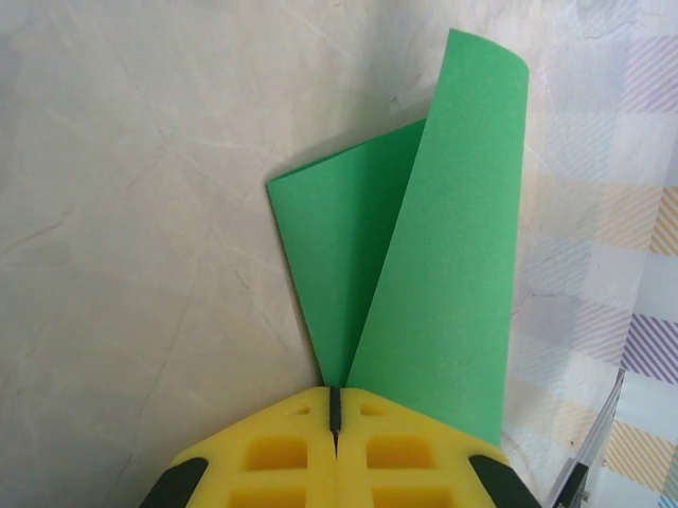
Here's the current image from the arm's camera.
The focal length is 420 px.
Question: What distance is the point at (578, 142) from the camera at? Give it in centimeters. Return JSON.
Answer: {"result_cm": 19.7}

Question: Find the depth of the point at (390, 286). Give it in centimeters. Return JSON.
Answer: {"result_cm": 8.7}

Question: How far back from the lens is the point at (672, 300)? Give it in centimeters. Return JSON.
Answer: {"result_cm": 54.4}

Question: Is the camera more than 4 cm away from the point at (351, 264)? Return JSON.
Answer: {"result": true}

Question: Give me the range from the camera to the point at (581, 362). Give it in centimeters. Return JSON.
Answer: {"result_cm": 32.7}

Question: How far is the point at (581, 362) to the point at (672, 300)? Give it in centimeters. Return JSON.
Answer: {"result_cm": 33.4}

